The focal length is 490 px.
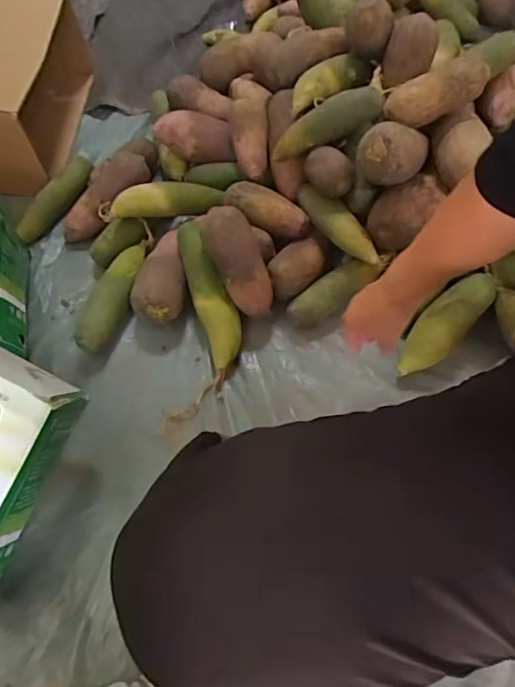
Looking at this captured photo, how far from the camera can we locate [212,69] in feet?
3.202

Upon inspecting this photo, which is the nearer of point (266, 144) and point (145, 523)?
point (145, 523)

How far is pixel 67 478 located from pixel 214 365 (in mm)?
245

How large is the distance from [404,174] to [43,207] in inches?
23.49

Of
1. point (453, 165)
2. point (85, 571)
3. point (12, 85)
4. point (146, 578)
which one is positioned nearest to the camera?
point (146, 578)

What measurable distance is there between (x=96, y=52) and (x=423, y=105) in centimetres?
79.7

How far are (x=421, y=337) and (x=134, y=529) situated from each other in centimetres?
52.3

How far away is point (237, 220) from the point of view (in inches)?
27.34

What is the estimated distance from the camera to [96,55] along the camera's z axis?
3.589 ft

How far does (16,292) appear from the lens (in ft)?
2.365

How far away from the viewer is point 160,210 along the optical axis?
2.636 feet

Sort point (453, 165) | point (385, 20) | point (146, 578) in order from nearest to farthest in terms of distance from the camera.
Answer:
1. point (146, 578)
2. point (453, 165)
3. point (385, 20)

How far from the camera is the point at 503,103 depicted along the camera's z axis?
0.757 m

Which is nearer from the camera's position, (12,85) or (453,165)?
(453,165)

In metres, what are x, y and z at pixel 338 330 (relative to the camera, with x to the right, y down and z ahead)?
(0.120, -0.019, 0.733)

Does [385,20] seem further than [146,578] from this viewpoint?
Yes

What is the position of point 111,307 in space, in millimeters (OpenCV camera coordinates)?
(-214, -52, 720)

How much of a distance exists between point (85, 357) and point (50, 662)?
390 mm

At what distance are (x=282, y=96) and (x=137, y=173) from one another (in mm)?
278

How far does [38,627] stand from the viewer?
0.567 m

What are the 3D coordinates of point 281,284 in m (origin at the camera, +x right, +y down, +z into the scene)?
(0.035, -0.086, 0.723)

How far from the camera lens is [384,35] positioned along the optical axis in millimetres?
765

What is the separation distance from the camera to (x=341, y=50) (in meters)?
0.814
